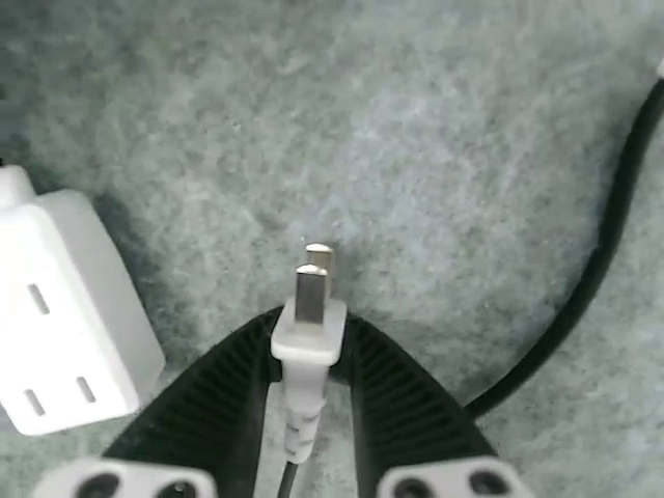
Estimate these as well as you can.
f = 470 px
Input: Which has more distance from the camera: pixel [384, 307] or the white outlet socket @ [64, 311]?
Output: pixel [384, 307]
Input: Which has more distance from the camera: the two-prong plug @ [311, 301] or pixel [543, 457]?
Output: pixel [543, 457]
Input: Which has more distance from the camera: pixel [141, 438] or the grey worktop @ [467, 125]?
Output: the grey worktop @ [467, 125]
